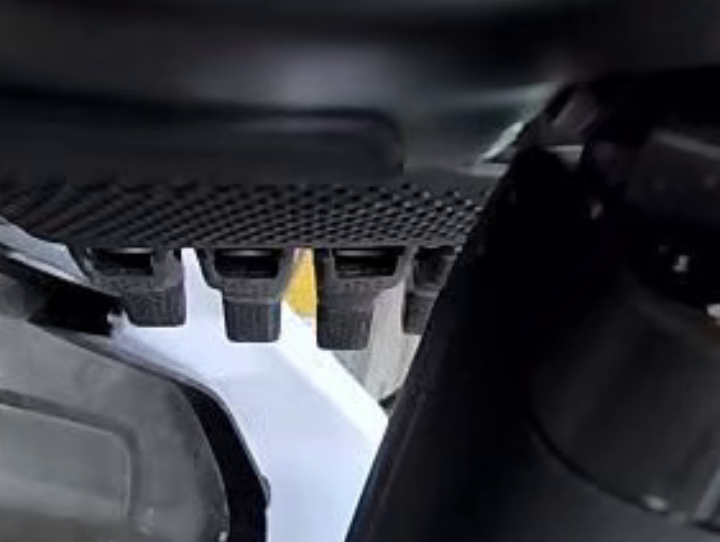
Question: What's the distance to the point at (417,382) from the camera position (mm)? No need to be exact. Spell it out.
Answer: seventy-three millimetres

Question: Quick one: depth of the point at (128,461) (mm)? No need to be exact. Spell it out.
Answer: three hundred thirty-four millimetres

Question: Depth reading at the point at (126,208) (mm)? No need to be exact. Spell it out.
Answer: ninety millimetres

Question: Depth comparison between the point at (180,410) and the point at (463,300): which is farther?
Answer: the point at (180,410)

Question: I want to know how far the point at (417,382) is from the point at (552,520). Use mm. No need to be exact. Spell it out.
Answer: eighteen millimetres

